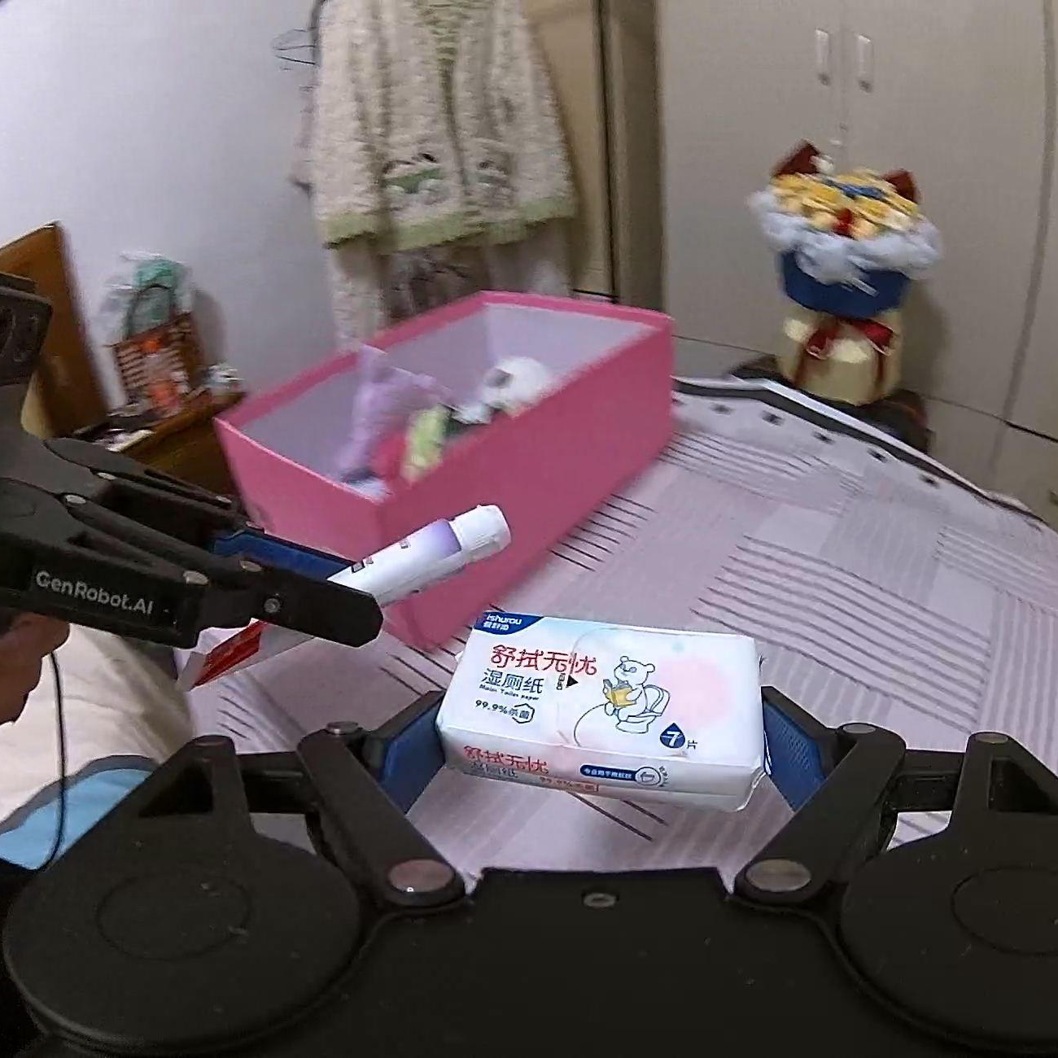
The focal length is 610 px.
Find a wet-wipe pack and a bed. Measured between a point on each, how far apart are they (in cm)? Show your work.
Wet-wipe pack: at (606, 716), depth ~ 12.8 cm
Bed: at (850, 586), depth ~ 37.1 cm
Gap across the image ~ 16.3 cm
Depth gap = 37.1 - 12.8 = 24.3 cm
Total distance = sqrt(gap across the image**2 + depth gap**2) = sqrt(16.3**2 + 24.3**2) = 29.3 cm
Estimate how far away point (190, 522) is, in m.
0.192
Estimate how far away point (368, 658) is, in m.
0.341
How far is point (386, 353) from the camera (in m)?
0.467
